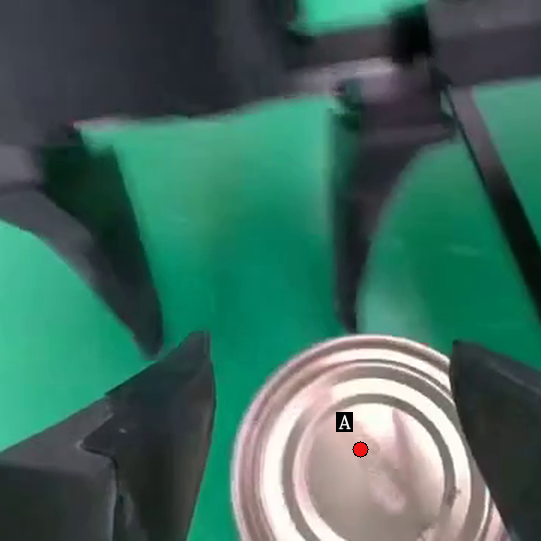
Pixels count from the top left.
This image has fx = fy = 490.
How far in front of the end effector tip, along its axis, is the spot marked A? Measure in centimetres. 3.5 cm
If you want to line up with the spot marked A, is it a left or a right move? Right
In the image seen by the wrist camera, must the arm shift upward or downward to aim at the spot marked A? Down
